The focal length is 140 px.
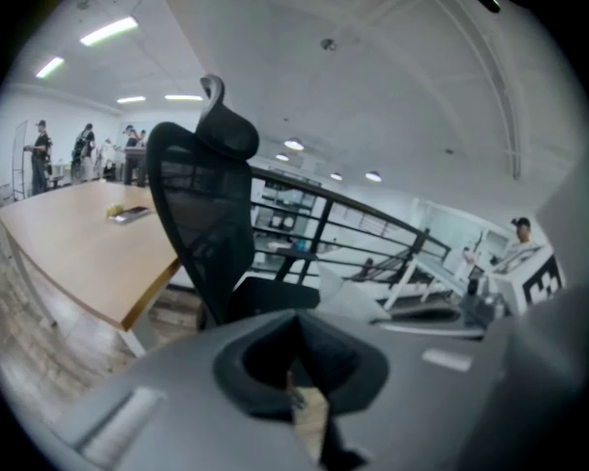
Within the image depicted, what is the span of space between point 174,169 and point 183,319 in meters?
1.049

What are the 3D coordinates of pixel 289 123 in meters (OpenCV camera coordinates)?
(-0.134, -3.268, 3.641)

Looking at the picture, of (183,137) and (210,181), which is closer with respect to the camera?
(183,137)

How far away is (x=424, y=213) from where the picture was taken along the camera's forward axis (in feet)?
15.301

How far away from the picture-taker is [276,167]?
601.6 cm

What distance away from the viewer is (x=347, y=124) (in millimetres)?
3175

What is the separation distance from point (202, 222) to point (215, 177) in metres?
0.126

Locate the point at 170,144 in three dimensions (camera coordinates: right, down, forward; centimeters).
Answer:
(-19.4, -14.3, 16.4)

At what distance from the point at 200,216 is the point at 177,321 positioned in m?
0.961

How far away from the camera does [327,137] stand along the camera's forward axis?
3936 millimetres

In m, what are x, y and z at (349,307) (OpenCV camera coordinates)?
(0.056, 0.074, 0.133)

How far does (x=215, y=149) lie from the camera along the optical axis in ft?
1.018

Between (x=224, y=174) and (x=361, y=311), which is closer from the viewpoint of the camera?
(x=361, y=311)

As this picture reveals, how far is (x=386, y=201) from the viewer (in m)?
5.198

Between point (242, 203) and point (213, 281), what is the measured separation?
31.0 centimetres

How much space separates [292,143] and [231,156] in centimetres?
399.2

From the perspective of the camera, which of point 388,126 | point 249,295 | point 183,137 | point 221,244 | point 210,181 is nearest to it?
point 183,137

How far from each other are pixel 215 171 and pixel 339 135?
182.94 inches

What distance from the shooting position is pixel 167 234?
0.182 m

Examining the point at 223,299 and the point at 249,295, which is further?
the point at 249,295

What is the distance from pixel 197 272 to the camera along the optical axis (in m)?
0.249

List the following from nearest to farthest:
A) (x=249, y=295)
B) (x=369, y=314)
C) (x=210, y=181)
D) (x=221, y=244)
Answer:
(x=369, y=314) → (x=210, y=181) → (x=221, y=244) → (x=249, y=295)

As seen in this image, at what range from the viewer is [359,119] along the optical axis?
2868mm
